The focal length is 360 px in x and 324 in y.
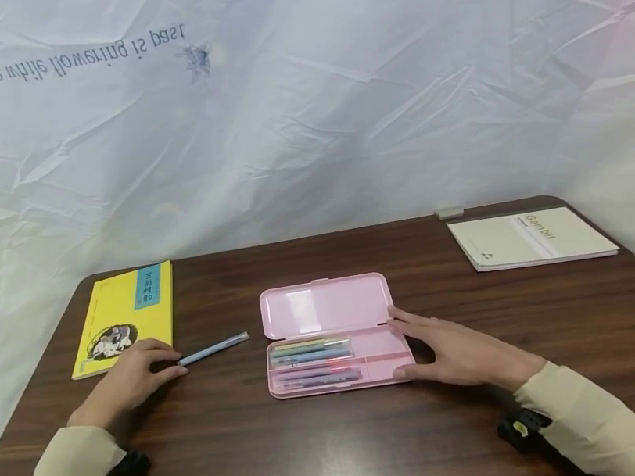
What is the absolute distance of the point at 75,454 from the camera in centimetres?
36.9

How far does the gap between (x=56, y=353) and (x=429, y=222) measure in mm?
740

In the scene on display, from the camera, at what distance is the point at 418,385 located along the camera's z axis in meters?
0.486

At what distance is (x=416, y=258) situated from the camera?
0.662m

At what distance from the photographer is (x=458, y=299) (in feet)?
1.914

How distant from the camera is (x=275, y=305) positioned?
559mm

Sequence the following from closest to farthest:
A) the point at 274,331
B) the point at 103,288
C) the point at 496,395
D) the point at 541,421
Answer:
the point at 541,421 < the point at 496,395 < the point at 274,331 < the point at 103,288

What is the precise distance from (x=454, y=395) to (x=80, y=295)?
27.50 inches

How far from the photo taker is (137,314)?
0.627m

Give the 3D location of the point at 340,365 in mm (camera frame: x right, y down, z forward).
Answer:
(31, 197, 507)

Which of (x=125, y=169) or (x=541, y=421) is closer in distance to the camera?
(x=541, y=421)

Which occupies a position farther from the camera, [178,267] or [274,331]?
[178,267]

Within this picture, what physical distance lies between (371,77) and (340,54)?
58 millimetres

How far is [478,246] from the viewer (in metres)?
0.657

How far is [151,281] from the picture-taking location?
2.274 feet

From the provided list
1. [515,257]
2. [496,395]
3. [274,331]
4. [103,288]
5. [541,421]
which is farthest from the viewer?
[103,288]

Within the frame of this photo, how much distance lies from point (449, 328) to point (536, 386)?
0.373 ft

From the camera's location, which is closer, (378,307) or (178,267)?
(378,307)

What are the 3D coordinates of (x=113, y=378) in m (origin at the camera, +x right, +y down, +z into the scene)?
(-0.268, 0.206, 0.448)

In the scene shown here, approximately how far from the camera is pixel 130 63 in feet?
1.427

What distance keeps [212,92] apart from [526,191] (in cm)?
60.0

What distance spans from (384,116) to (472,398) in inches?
17.73

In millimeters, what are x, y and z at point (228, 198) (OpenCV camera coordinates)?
(-164, -81, 652)
